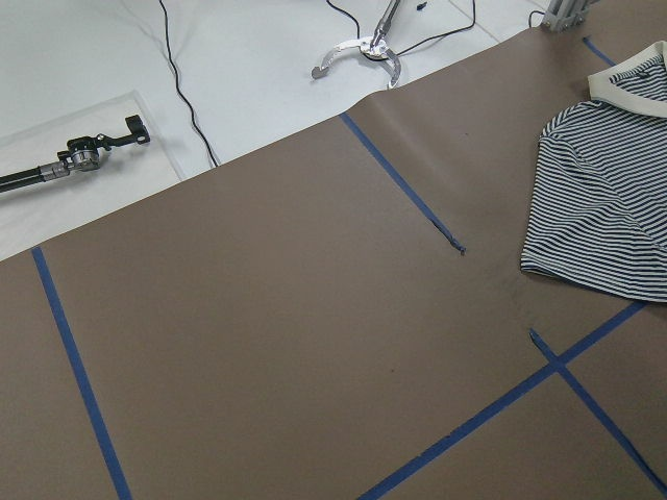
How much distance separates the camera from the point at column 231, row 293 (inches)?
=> ~20.2 inches
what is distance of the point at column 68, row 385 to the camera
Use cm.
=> ~46.1 centimeters
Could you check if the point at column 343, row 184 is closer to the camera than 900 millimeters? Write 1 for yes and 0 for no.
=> 1
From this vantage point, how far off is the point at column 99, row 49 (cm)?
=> ~85.6 centimeters
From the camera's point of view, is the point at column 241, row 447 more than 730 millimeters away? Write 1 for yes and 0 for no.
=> 0
